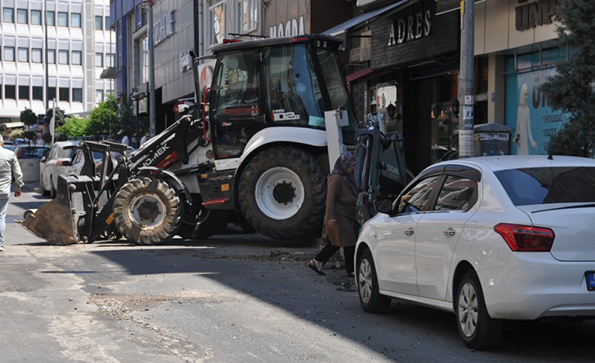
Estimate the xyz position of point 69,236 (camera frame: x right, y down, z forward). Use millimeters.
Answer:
(-3832, 927, 16703)

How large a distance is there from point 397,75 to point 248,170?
36.8 ft

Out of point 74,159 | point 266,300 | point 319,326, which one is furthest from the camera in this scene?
point 74,159

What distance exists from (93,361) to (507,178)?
3.48 m

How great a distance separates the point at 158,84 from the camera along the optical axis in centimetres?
5200

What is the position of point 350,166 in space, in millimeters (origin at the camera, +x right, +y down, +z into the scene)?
(678, -188, 12781)

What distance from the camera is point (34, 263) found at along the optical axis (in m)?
14.0

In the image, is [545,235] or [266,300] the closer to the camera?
[545,235]

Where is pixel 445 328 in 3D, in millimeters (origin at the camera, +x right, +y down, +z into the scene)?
(1342, 1332, 9008)

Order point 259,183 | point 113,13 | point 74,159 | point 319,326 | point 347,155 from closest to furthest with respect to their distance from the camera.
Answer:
point 319,326 < point 347,155 < point 259,183 < point 74,159 < point 113,13

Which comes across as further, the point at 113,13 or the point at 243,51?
the point at 113,13

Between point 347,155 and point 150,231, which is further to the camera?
point 150,231

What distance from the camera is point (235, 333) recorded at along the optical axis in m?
8.47

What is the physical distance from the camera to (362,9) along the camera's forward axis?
1022 inches

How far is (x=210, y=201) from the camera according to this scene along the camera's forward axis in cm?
1691

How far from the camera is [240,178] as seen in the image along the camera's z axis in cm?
1659

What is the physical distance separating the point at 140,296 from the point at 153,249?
559 cm

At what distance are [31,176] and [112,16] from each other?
26.2m

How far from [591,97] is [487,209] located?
5.35 meters

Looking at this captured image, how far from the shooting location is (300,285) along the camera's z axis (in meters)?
11.8

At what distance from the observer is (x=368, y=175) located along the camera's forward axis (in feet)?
45.5

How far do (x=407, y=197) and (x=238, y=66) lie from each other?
326 inches

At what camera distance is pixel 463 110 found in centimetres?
1515
